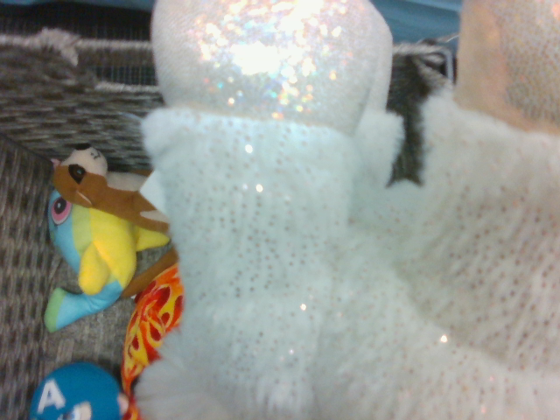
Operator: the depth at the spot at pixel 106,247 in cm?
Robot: 49.4 cm
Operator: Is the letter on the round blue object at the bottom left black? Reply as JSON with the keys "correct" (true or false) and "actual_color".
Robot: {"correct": false, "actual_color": "white"}
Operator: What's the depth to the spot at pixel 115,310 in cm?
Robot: 53.4 cm
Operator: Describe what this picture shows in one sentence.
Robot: A woven grey basket holds several toys, with a large sparkly white furry plush in front and smaller colorful plush toys and a blue round object to the left.
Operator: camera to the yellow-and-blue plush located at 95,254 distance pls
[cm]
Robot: 49.1 cm
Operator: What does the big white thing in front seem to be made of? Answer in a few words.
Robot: Soft fabric with sparkly fur
